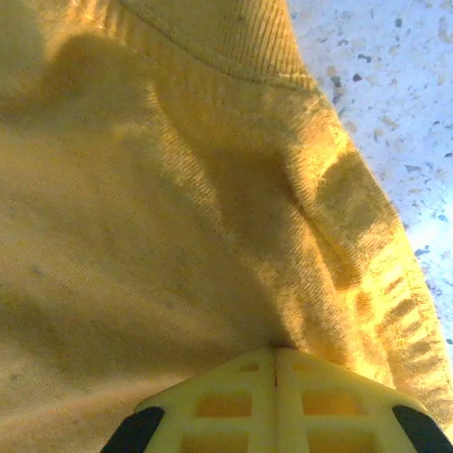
Query: If this photo were printed as a transparency, would the t-shirt at (x=157, y=217) appear on the right or left when viewed face-down?
Result: Right.
Query: Is the t-shirt at (x=157, y=217)'s pixel x-coordinate greater than half the image width?
Result: No.
